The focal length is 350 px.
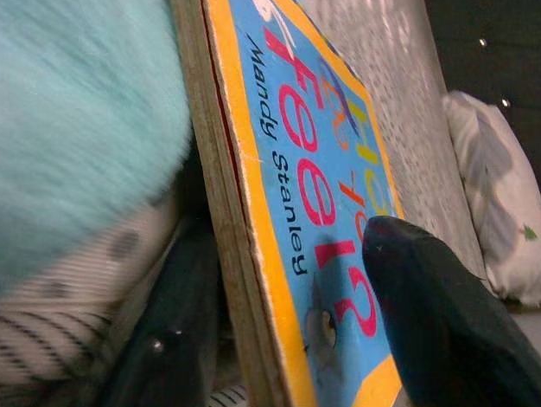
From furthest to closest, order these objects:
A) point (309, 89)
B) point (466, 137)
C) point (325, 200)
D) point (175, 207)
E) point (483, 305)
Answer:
point (466, 137) → point (309, 89) → point (325, 200) → point (175, 207) → point (483, 305)

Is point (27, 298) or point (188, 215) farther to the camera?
point (188, 215)

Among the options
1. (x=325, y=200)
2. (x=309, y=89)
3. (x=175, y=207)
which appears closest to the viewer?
(x=175, y=207)

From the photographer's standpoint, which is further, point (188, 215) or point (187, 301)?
point (188, 215)

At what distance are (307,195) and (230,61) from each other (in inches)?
1.82

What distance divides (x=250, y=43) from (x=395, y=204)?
0.149m

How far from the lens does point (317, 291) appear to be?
9.6cm

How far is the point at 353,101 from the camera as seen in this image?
21.3 cm

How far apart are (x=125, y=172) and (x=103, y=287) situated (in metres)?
0.024

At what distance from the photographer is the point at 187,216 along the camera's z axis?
0.091 metres

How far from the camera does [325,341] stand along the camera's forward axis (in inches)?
3.56

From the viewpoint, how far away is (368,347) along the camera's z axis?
114 millimetres

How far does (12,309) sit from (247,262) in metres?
0.044

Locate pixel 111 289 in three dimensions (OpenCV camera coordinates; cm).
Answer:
(-3.2, 1.8, 7.2)

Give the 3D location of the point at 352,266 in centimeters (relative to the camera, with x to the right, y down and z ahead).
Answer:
(2.9, 2.2, 12.5)

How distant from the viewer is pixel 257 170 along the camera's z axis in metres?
0.087

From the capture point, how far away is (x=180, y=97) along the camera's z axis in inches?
3.47

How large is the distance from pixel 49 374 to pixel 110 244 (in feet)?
0.089

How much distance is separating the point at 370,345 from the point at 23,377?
94 mm

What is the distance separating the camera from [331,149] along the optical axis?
151mm

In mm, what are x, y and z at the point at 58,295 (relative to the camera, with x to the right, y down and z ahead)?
(-40, 17, 66)

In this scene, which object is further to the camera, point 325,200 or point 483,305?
point 325,200

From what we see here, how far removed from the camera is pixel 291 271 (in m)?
0.086
